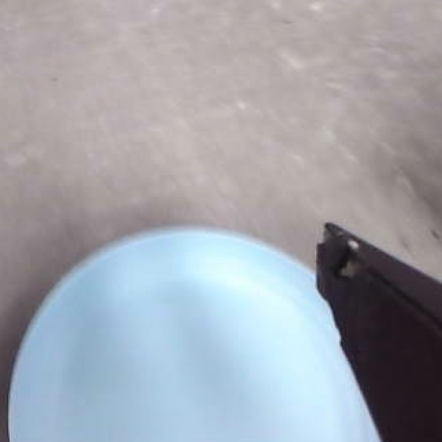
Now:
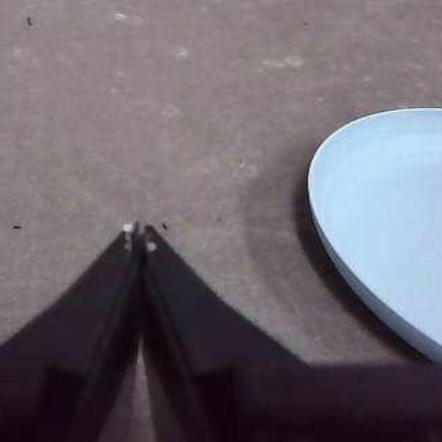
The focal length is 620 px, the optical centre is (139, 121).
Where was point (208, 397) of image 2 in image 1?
on the gripper
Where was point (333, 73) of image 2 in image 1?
[74, 160]
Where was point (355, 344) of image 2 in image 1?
out of view
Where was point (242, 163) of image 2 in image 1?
out of view
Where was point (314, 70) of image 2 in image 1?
[55, 160]
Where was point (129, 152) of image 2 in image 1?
out of view
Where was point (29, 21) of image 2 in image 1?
out of view
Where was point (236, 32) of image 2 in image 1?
out of view
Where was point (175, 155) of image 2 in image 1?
out of view
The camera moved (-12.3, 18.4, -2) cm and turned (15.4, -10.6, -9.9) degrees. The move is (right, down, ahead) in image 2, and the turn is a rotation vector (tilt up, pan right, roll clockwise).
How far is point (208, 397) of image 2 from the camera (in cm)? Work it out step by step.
Match in image 1: it moves with the camera, so can't triangulate
Depth by eye ≈ 6.7 cm
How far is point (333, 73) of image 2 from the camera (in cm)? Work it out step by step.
Match in image 1: (74, 160)
Lens distortion: small
With the camera's turn undone = (74, 160) rotated by (-15.4, 10.6, 9.9) degrees = (168, 331)
Disparity in y = 331 - 73 = 258 px
Pixels from centre = 331 - 121 = 210 px
Depth = (focal length · move down - pixels from centre · move ahead) / disparity = (620 · 18.4 - 210 · (-2)) / 258 = (11408 - (-420)) / 258 = 11828 / 258 = 45.8 cm
